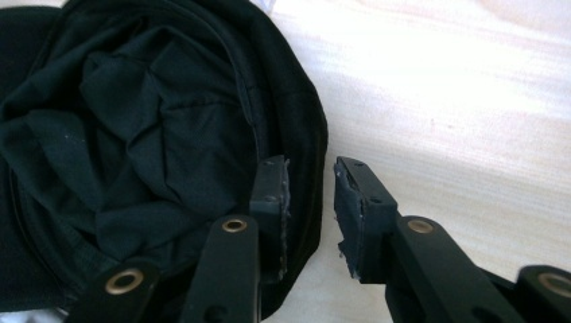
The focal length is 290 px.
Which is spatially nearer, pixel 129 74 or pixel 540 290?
pixel 540 290

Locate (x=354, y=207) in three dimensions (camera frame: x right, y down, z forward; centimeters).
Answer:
(2.0, 1.3, 8.2)

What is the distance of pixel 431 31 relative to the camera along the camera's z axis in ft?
0.611

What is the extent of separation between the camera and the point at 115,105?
0.583 ft

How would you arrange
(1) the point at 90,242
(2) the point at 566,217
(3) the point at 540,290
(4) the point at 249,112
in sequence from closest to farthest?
(3) the point at 540,290
(4) the point at 249,112
(2) the point at 566,217
(1) the point at 90,242

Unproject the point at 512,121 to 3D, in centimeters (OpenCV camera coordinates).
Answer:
(13.3, -2.4, 16.9)

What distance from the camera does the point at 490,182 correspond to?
168 millimetres

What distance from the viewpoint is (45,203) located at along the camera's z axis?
186 mm

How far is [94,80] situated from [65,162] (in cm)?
6.2

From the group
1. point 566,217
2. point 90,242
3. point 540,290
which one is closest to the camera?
point 540,290

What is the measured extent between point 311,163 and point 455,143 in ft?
0.355

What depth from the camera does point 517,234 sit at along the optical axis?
162 mm

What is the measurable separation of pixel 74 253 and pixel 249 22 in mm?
183

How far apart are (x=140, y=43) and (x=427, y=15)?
178 mm

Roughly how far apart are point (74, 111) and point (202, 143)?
118 millimetres

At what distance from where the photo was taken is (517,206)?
0.536 ft

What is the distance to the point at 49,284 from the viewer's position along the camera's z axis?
0.178 metres

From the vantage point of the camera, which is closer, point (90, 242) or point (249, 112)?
point (249, 112)

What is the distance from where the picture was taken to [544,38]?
17.0cm

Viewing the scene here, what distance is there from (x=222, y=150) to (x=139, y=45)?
7.9 cm

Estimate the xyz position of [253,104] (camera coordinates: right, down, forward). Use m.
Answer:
(-0.014, -0.027, 0.134)

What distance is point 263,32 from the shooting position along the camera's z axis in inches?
5.66
